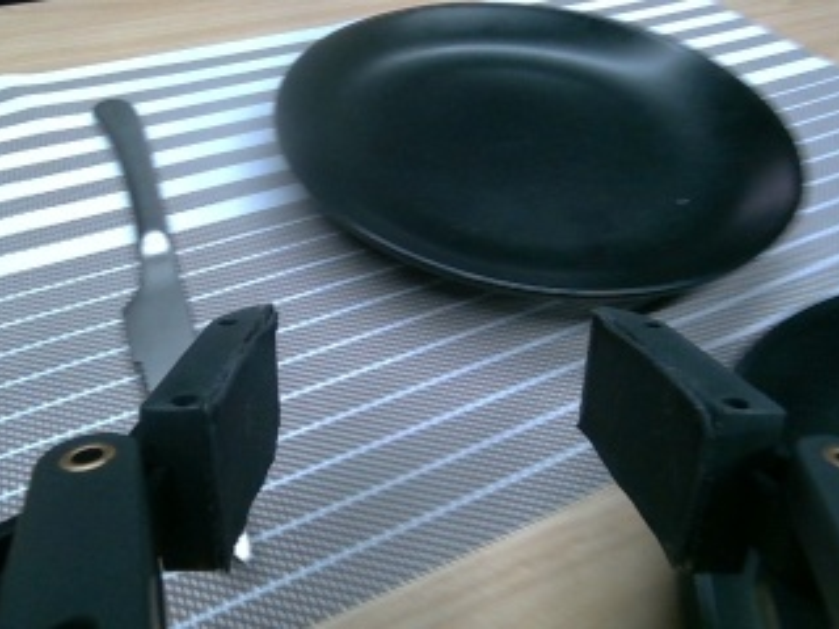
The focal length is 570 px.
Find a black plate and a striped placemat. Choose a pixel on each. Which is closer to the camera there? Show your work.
Black plate: at (525, 142), depth ≈ 25.3 cm
Striped placemat: at (433, 454), depth ≈ 16.5 cm
Comparison: 16.5 < 25.3
Closer: striped placemat
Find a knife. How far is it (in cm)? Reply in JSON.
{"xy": [156, 310], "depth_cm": 19.0}
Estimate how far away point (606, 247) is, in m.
0.210
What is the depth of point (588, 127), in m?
0.263
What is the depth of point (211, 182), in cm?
24.1
